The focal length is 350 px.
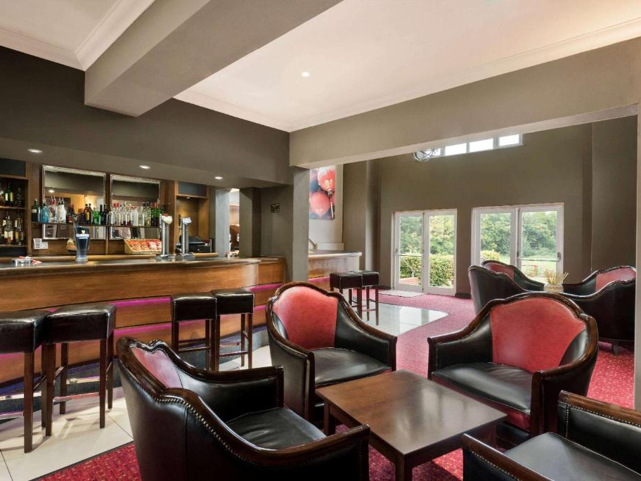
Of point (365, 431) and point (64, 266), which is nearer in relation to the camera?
point (365, 431)

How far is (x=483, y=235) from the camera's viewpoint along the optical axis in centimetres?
858

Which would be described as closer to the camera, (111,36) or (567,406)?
(567,406)

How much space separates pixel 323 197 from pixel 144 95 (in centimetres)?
693

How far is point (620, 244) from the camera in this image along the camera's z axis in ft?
20.9

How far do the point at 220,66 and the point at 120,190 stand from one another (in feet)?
16.4

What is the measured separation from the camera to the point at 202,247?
683cm

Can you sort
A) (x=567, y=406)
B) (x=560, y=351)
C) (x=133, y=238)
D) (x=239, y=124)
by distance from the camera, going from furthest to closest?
1. (x=133, y=238)
2. (x=239, y=124)
3. (x=560, y=351)
4. (x=567, y=406)

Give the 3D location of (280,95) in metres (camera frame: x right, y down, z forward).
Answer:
(-0.45, -1.60, 3.83)

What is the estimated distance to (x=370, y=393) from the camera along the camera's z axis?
198 cm

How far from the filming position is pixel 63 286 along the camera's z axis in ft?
9.76

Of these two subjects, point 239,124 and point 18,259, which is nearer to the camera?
point 18,259

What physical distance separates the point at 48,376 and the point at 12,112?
2103 millimetres

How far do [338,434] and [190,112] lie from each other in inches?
145

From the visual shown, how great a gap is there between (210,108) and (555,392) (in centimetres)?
407

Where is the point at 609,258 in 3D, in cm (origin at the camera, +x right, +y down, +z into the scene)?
(515, 32, 646)

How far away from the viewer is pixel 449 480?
79.3 inches

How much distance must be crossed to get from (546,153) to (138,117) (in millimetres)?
7817

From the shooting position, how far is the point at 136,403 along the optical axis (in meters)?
1.22

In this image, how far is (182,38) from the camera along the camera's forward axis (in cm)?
209

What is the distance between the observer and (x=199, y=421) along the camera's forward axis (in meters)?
1.08

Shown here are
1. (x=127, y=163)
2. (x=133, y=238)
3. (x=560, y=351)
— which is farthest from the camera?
(x=133, y=238)

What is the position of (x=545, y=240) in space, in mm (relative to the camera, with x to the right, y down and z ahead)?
(4857, -10, 7777)
